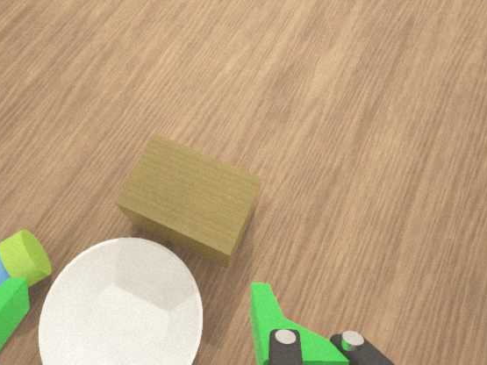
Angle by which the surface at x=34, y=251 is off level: 90 deg
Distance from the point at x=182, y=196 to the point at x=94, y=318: 0.09 m
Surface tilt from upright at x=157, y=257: 44 deg
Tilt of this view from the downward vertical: 20 deg
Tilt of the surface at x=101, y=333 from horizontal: 0 deg
